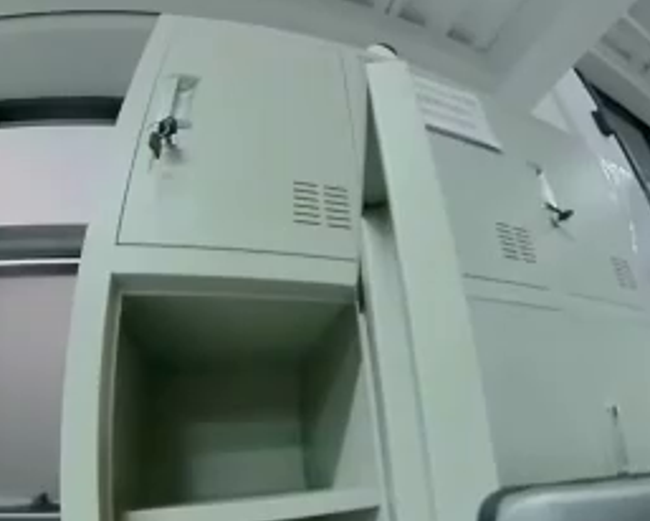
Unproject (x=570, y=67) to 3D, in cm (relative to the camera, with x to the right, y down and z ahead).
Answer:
(98.4, -88.4, 145.1)

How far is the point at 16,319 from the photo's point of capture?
3.232ft

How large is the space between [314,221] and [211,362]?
0.36 m

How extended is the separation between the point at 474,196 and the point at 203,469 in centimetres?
64.2

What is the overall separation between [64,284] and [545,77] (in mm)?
1944

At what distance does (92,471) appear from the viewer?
0.800ft

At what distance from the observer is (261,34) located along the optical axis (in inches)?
23.94

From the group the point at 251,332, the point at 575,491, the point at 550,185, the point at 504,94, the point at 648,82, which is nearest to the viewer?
the point at 575,491

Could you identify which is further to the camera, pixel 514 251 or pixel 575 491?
pixel 514 251

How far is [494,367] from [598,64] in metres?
4.49

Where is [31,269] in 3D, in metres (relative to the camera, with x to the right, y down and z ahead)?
(-0.894, -0.025, 1.069)

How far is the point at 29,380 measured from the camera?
0.91 m

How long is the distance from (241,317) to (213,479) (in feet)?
1.21

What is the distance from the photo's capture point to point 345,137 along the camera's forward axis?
0.52 meters

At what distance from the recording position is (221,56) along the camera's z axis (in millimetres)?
549

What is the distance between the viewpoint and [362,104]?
574mm

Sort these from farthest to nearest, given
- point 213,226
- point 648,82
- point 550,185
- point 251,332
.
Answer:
point 648,82
point 550,185
point 251,332
point 213,226

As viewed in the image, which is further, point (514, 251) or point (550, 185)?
point (550, 185)

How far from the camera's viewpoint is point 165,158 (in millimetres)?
425

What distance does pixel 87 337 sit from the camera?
0.30 meters

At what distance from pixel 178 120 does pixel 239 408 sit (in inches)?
19.41

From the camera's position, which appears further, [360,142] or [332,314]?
[360,142]

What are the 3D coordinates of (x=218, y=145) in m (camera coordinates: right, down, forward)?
(-0.121, -0.135, 0.454)
